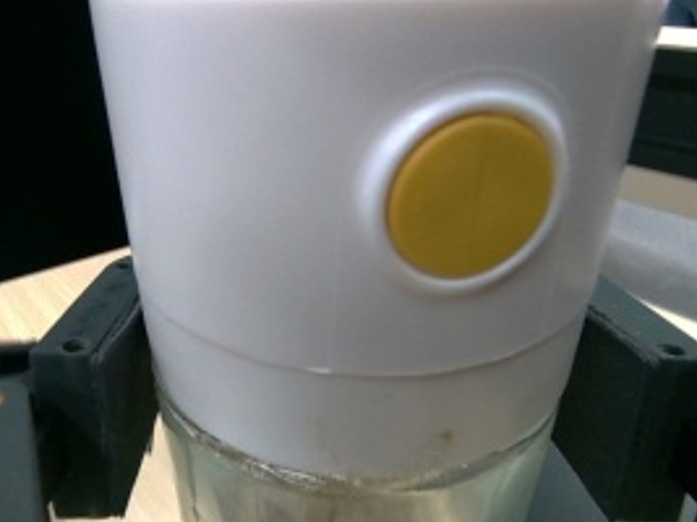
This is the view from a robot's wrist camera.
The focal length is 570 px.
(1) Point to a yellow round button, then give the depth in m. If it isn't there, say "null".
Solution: (x=471, y=194), 0.05 m
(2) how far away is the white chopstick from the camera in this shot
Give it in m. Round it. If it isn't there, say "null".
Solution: null
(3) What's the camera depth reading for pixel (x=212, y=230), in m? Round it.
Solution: 0.06 m
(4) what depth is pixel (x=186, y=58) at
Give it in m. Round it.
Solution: 0.05 m
